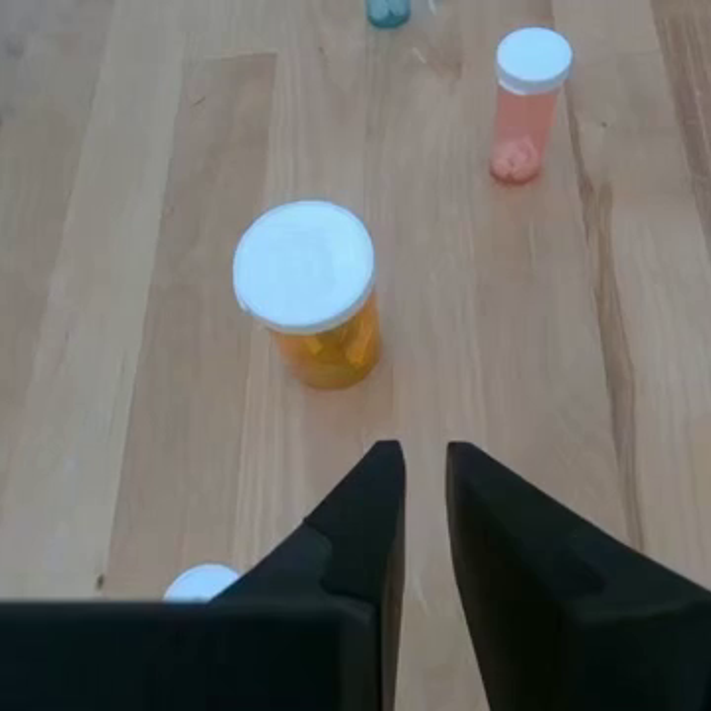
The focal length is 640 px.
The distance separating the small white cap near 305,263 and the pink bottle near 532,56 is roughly 11.5 cm.
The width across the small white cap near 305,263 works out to 4.4 cm.
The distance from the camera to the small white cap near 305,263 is 19.7 cm.
